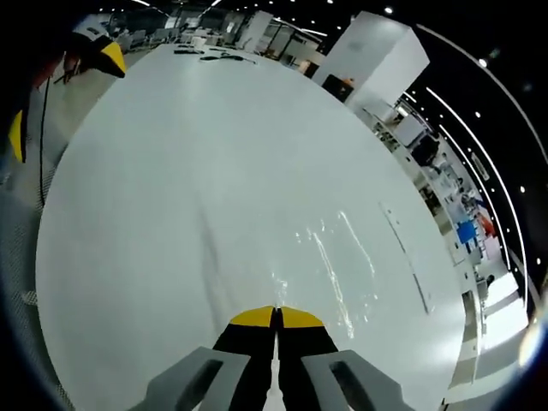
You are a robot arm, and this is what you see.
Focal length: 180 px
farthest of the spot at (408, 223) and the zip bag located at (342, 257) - the spot at (408, 223)
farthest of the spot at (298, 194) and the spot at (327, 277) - the spot at (298, 194)
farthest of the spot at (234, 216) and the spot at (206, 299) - the spot at (234, 216)
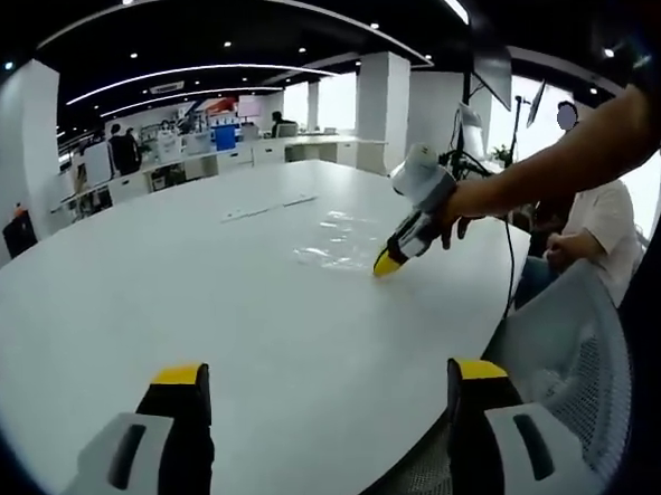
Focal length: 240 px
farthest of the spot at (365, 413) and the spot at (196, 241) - the spot at (196, 241)
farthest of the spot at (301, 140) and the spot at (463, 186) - the spot at (301, 140)
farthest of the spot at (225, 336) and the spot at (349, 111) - the spot at (349, 111)
